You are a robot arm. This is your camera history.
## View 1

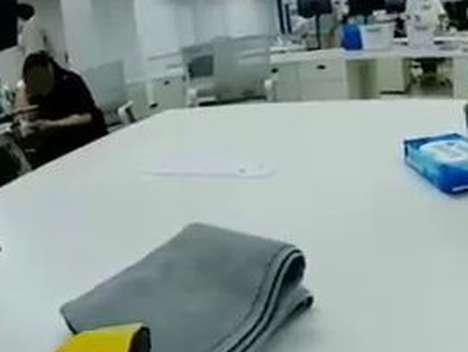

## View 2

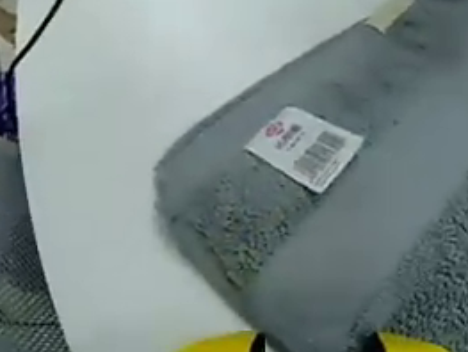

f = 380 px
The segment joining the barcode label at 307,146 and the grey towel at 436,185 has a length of 58 mm.
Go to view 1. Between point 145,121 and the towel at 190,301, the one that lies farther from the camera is point 145,121.
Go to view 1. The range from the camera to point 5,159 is 1998 mm.
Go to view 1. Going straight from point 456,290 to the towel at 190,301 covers 228 mm.
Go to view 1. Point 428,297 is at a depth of 282 mm.
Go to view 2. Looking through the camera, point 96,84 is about 261 mm away.
